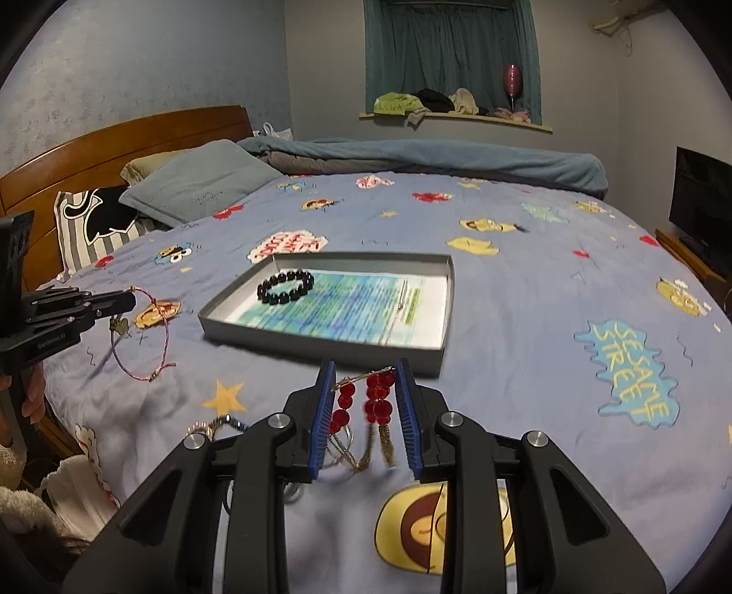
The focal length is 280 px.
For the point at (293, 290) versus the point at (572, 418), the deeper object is the point at (293, 290).
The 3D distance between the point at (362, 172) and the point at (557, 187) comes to 87.0 centimetres.
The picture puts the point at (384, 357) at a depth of 24.3 centimetres.
